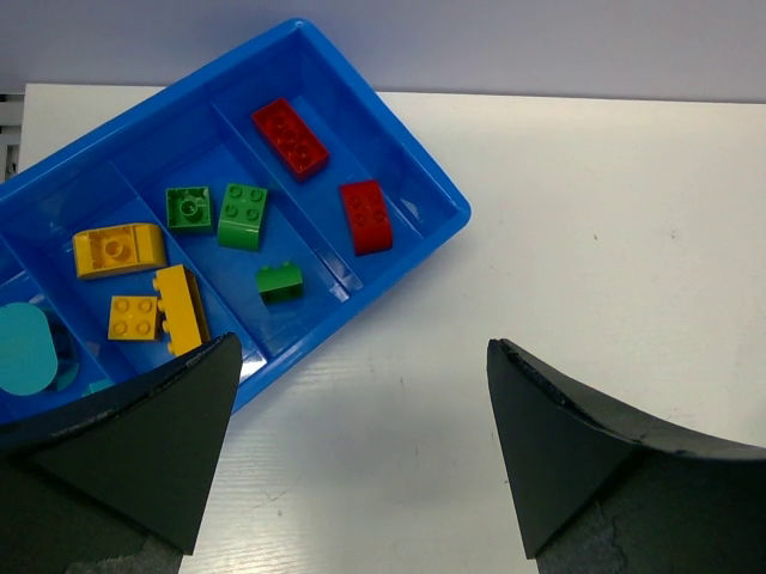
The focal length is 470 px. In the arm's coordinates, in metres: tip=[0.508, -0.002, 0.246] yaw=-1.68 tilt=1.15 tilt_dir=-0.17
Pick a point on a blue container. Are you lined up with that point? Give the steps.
Blue container: at (189, 136)
Where the gripper would land, going straight down: (335, 387)
Error right in the picture ≈ -0.121 m
Error up in the picture ≈ 0.182 m
Picture right, in the arm's axes = (cos(yaw), sin(yaw)) = (cos(-1.68), sin(-1.68)) = (-0.109, -0.994)
Picture up, in the arm's axes = (-sin(yaw), cos(yaw)) = (0.994, -0.109)
Move = error right × picture right + error up × picture up = -0.121 × (-0.109, -0.994) + 0.182 × (0.994, -0.109) = (0.194, 0.100) m
Goal = tip + move = (0.508, -0.002) + (0.194, 0.100) = (0.702, 0.098) m
Distance to move = √(0.194² + 0.100²) = 0.218 m
Lined up (within 0.02 m)? 0.218 ≥ 0.02, so no
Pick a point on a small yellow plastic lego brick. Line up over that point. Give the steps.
Small yellow plastic lego brick: at (117, 250)
Where the gripper would land, going straight down: (335, 387)
Error right in the picture ≈ -0.167 m
Error up in the picture ≈ 0.093 m
Picture right, in the arm's axes = (cos(yaw), sin(yaw)) = (cos(-1.68), sin(-1.68)) = (-0.109, -0.994)
Picture up, in the arm's axes = (-sin(yaw), cos(yaw)) = (0.994, -0.109)
Move = error right × picture right + error up × picture up = -0.167 × (-0.109, -0.994) + 0.093 × (0.994, -0.109) = (0.111, 0.156) m
Goal = tip + move = (0.508, -0.002) + (0.111, 0.156) = (0.619, 0.154) m
Distance to move = √(0.111² + 0.156²) = 0.191 m
Lined up already (within 0.02 m)? 0.191 ≥ 0.02, so no
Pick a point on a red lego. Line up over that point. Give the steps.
Red lego: at (302, 152)
Where the gripper would land, going straight down: (335, 387)
Error right in the picture ≈ -0.037 m
Error up in the picture ≈ 0.188 m
Picture right, in the arm's axes = (cos(yaw), sin(yaw)) = (cos(-1.68), sin(-1.68)) = (-0.109, -0.994)
Picture up, in the arm's axes = (-sin(yaw), cos(yaw)) = (0.994, -0.109)
Move = error right × picture right + error up × picture up = -0.037 × (-0.109, -0.994) + 0.188 × (0.994, -0.109) = (0.191, 0.016) m
Goal = tip + move = (0.508, -0.002) + (0.191, 0.016) = (0.699, 0.014) m
Distance to move = √(0.191² + 0.016²) = 0.192 m
Lined up already (within 0.02 m)? 0.192 ≥ 0.02, so no
